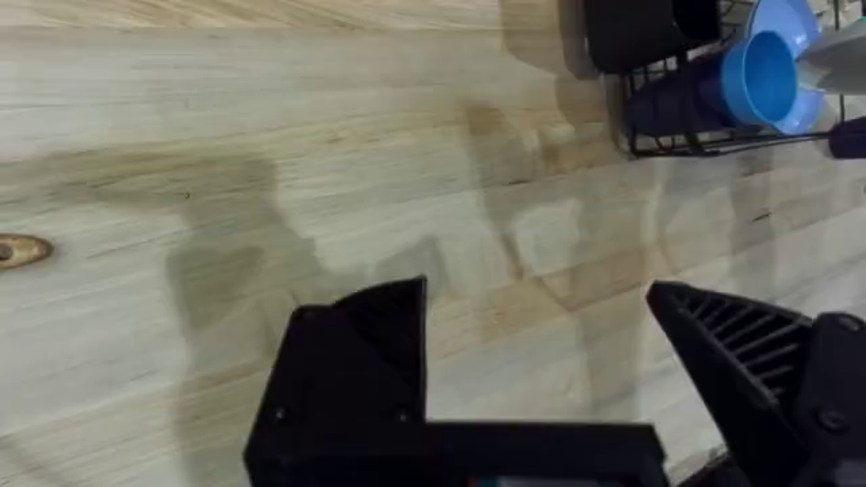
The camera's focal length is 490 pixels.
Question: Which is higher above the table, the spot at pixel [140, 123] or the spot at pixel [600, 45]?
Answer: spot at pixel [600, 45]

